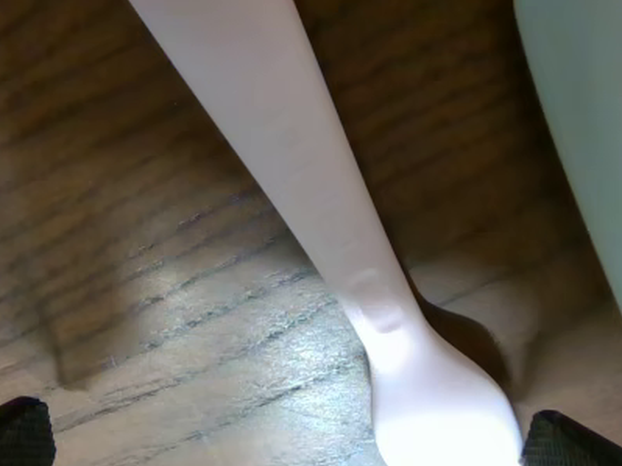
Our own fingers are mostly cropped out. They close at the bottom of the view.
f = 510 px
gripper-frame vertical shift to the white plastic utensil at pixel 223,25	7.2 cm up
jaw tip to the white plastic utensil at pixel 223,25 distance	7.3 cm
